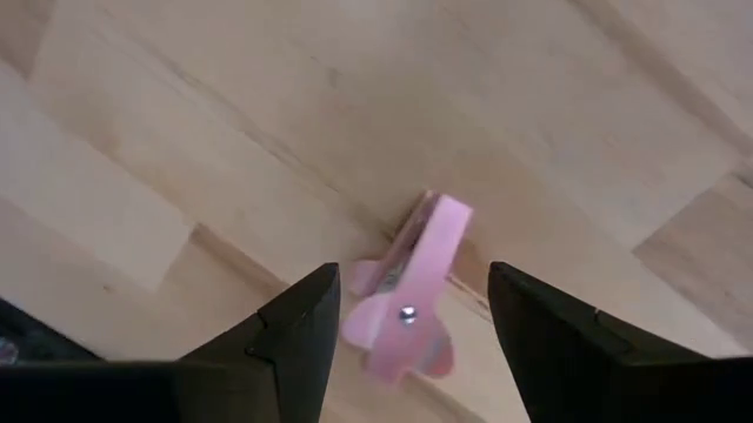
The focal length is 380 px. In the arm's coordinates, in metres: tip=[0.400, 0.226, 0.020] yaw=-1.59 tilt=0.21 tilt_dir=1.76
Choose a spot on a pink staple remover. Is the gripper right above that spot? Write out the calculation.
Pink staple remover: at (393, 327)
Spot straight below the gripper: (417, 277)
Error right in the image ~ -0.004 m
Error up in the image ~ -0.008 m
Image right, in the arm's axes = (cos(yaw), sin(yaw)) = (cos(-1.59), sin(-1.59)) = (-0.019, -1.000)
Image up, in the arm's axes = (-sin(yaw), cos(yaw)) = (1.000, -0.019)
Move = error right * image right + error up * image up = -0.004 * (-0.019, -1.000) + (-0.008) * (1.000, -0.019) = (-0.008, 0.004) m
New position = tip + move = (0.400, 0.226) + (-0.008, 0.004) = (0.392, 0.230) m
Length of the move = sqrt((-0.008)**2 + 0.004**2) = 0.009 m
Lined up (within 0.02 m)? 0.009 < 0.02, so yes
